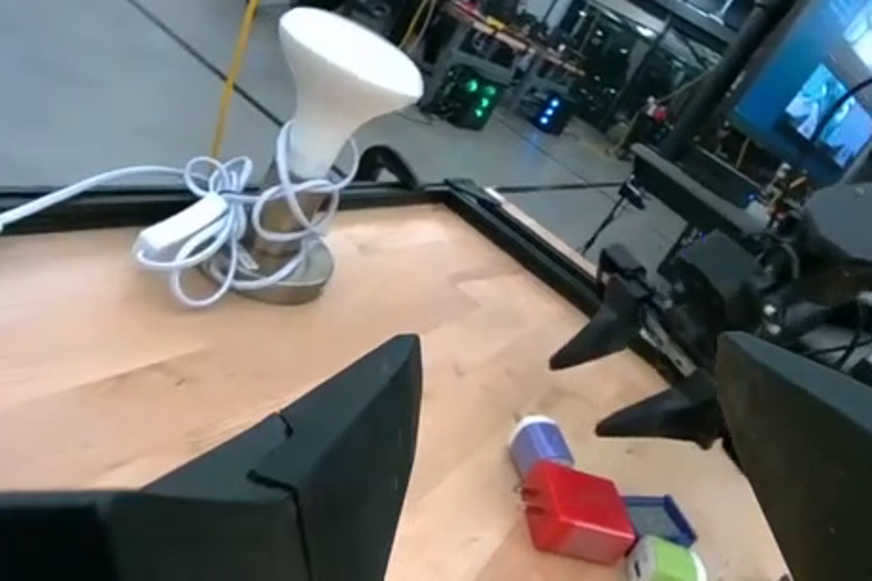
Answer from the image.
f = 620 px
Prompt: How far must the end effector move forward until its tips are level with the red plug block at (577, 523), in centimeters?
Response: Around 16.6 centimeters

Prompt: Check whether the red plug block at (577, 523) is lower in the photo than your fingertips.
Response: Yes

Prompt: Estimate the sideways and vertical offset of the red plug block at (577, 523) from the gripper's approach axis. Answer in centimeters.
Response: Right 2.6 centimeters, down 20.1 centimeters

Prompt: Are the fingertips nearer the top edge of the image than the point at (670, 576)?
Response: Yes

